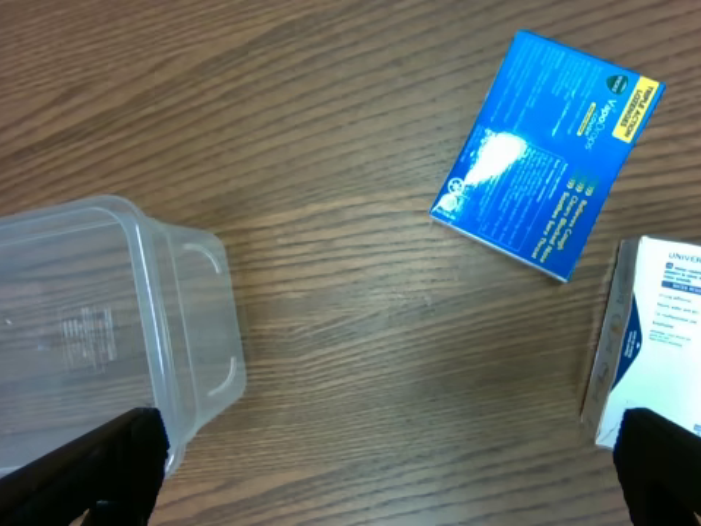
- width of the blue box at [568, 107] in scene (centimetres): 8
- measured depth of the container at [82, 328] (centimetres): 33
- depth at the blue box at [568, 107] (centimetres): 25
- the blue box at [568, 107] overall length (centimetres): 11
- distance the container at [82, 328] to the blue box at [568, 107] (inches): 13
